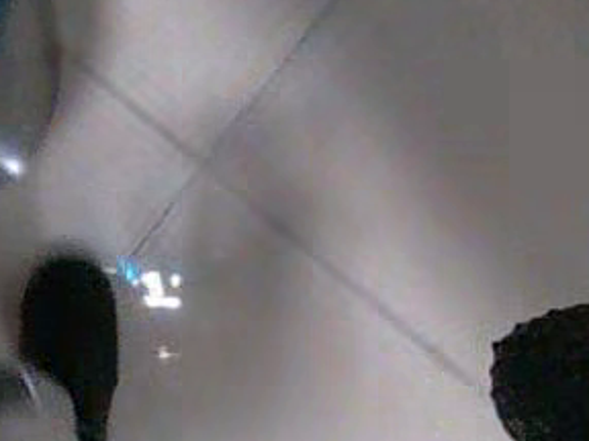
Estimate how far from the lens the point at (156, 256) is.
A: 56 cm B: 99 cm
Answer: A
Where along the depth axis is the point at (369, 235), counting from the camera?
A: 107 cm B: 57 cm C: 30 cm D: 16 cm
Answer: B
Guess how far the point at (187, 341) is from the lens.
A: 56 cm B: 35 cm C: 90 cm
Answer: A
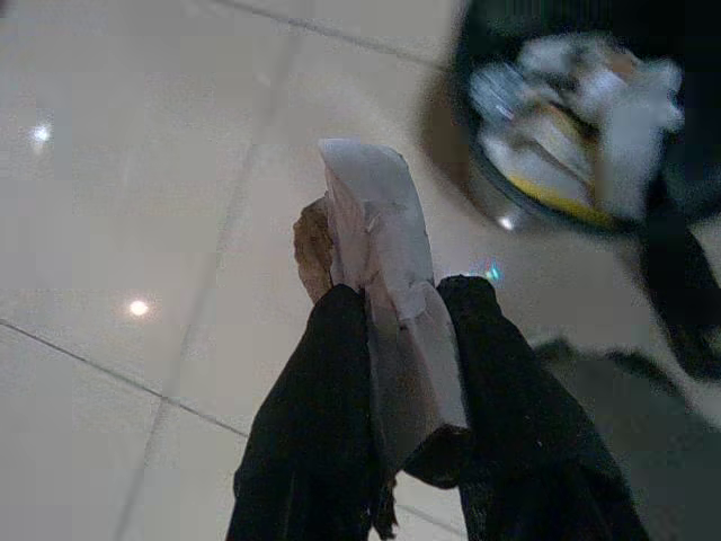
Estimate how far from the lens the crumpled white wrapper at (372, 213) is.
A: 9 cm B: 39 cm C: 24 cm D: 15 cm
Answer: A
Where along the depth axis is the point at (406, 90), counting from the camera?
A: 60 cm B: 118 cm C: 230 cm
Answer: A
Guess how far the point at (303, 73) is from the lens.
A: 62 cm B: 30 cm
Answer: A
